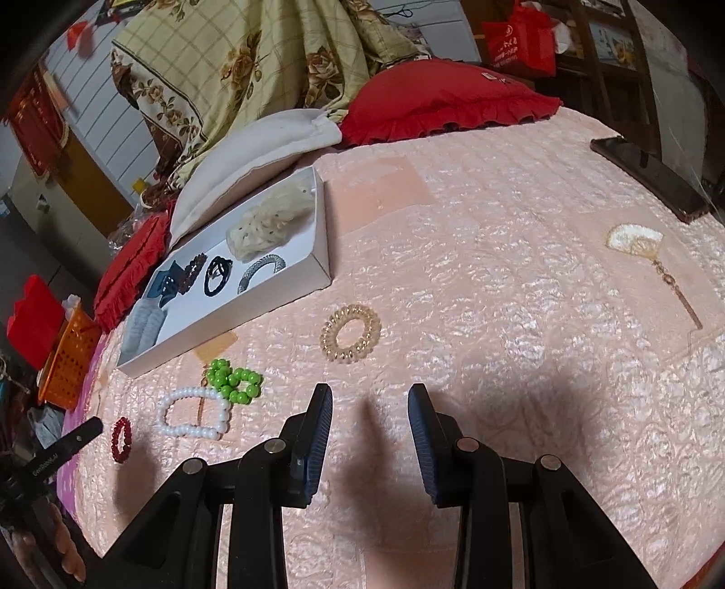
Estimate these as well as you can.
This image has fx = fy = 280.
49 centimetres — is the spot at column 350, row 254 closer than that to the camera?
Yes.
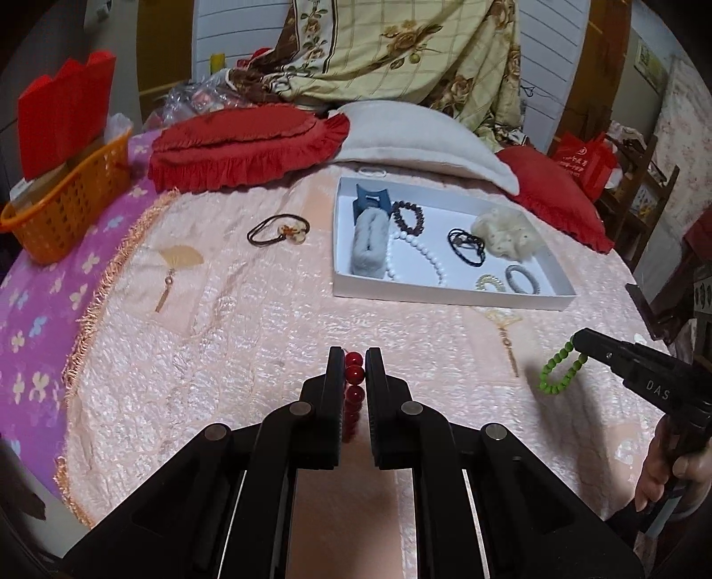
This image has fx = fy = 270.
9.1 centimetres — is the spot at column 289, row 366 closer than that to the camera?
No.
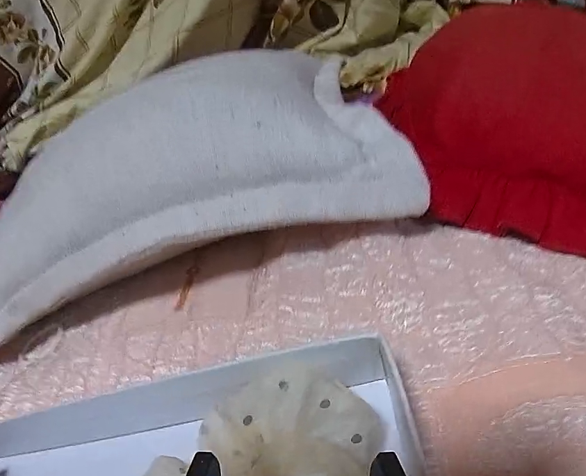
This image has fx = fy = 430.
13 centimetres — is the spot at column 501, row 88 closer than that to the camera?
No.
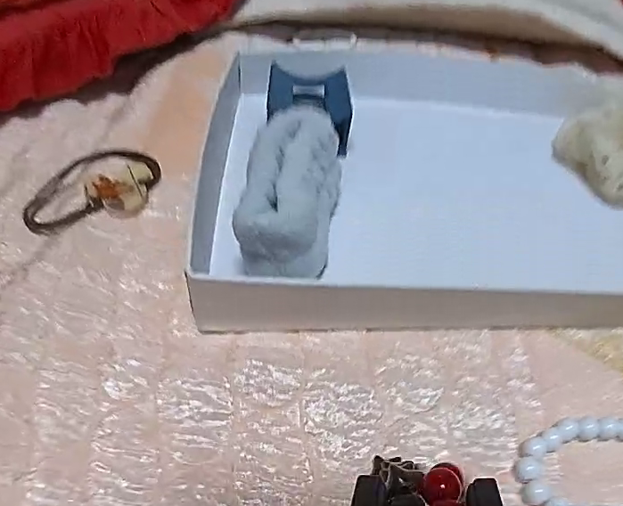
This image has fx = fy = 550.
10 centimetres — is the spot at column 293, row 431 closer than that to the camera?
No.
